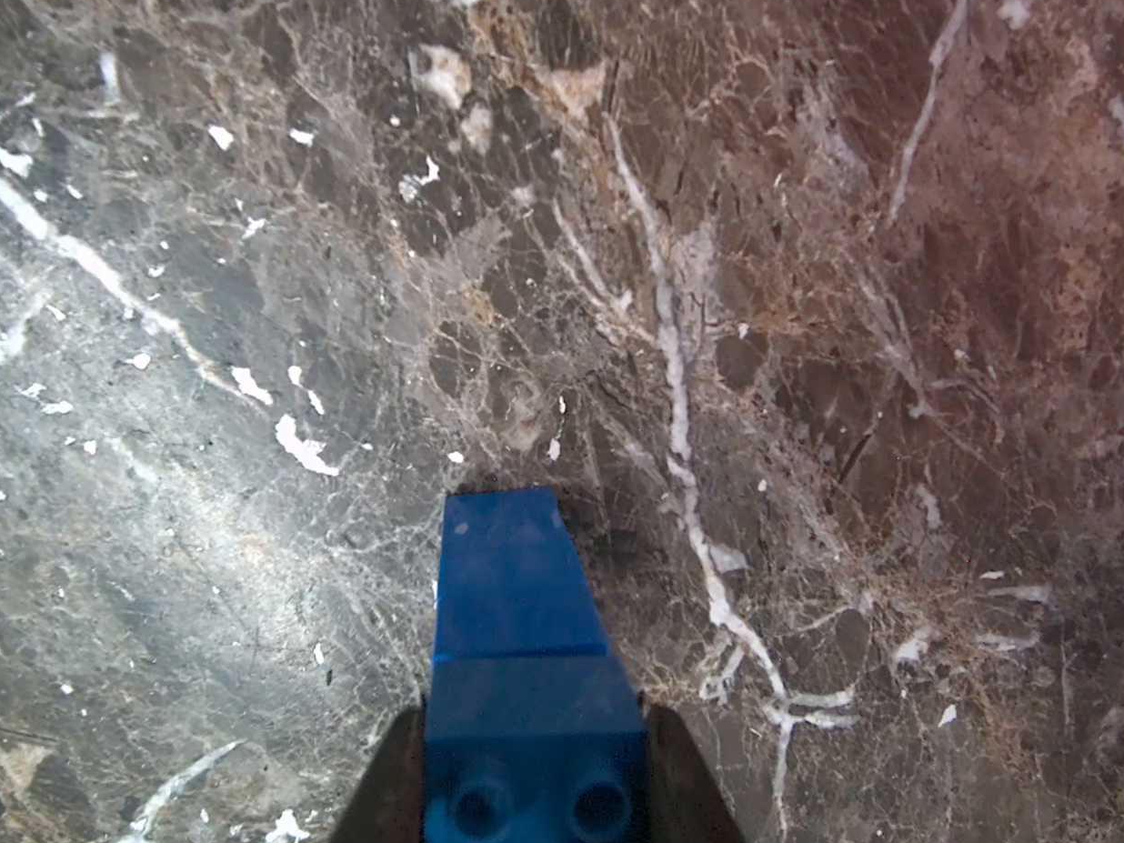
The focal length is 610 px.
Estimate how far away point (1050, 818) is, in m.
0.23
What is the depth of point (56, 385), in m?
0.16
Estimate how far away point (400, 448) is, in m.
0.18
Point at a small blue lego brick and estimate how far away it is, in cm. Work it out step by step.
Position in the image: (537, 840)
Edges: (428, 704), (637, 704)
Size in the image = 637 − 428 = 209 px
True size ≈ 3.1 cm
Distance from the camera = focal length × true size / size in the image = 610 × 3.1 / 209 = 9.0 cm
